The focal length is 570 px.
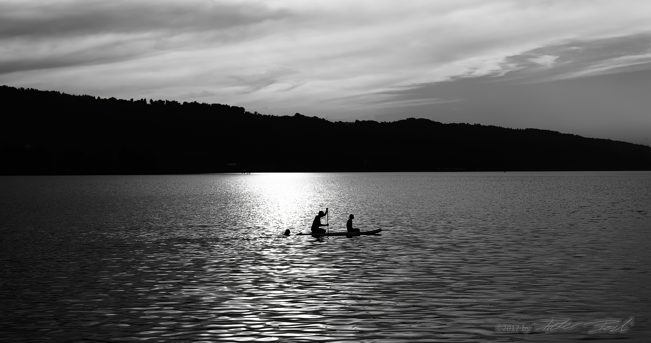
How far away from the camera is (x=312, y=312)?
21312mm

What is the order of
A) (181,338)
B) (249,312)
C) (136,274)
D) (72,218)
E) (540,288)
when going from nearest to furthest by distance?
(181,338) → (249,312) → (540,288) → (136,274) → (72,218)

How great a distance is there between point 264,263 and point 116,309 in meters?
12.7

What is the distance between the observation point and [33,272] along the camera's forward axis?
30656mm

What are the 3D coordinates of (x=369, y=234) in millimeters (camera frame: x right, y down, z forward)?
(3700, 5361, 48344)

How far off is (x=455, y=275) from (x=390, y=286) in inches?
176

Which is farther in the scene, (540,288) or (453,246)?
(453,246)

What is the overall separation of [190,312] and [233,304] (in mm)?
1895

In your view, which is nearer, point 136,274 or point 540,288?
point 540,288

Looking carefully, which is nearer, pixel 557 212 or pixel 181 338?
pixel 181 338

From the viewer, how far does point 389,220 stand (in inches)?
2594

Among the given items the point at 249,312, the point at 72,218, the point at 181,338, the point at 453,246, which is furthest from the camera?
the point at 72,218

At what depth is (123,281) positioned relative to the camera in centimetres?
2823

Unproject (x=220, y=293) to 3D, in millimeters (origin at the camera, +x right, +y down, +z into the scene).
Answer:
(-4628, 5360, 24953)

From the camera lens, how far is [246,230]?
5541cm

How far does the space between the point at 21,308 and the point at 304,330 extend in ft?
38.0

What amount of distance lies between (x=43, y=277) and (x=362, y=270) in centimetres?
1652

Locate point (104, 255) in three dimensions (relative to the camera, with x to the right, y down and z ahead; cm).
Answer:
(-1463, 556, 3762)

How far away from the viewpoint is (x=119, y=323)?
19812 millimetres

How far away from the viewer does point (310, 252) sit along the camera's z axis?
38.9 meters

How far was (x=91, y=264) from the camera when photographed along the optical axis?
33688 millimetres

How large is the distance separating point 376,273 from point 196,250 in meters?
15.5

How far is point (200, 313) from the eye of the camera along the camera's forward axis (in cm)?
2127
